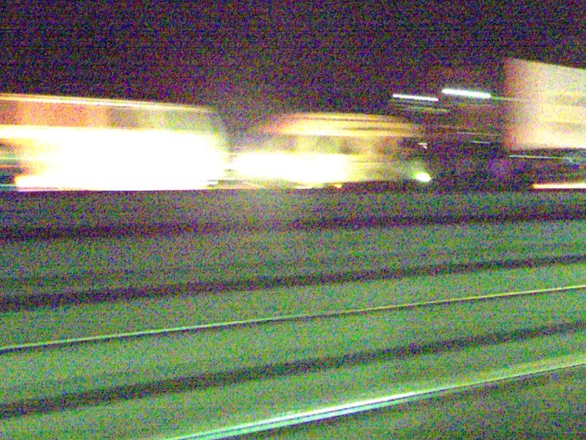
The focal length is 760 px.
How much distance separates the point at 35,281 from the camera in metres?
2.32

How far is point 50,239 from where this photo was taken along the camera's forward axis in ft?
7.53

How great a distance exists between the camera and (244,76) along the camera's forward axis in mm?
78190

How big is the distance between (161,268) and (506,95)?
1911cm

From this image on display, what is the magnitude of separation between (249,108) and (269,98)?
285 inches

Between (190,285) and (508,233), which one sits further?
(508,233)

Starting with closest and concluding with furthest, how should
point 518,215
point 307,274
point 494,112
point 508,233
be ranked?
point 307,274 < point 508,233 < point 518,215 < point 494,112

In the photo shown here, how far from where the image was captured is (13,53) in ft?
222

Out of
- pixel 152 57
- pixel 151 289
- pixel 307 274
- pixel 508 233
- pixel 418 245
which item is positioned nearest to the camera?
pixel 151 289

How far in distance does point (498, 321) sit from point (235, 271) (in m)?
1.32

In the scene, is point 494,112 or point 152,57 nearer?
point 494,112

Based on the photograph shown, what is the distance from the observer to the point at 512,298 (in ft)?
11.7

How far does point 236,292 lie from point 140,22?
7167 centimetres

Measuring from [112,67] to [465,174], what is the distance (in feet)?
205

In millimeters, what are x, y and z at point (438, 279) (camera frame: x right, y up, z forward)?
(599, -234, 3204)

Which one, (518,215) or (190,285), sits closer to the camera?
(190,285)

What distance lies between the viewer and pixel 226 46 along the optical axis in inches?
3021

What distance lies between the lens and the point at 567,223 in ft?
12.5

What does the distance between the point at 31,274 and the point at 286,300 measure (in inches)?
36.6

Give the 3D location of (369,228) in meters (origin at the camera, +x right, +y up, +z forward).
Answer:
(0.32, -0.03, 3.20)

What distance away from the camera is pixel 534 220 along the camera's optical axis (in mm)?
3772

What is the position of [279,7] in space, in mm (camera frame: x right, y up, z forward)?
(-1468, 21489, 78174)

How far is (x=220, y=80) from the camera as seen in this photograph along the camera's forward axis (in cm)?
7829
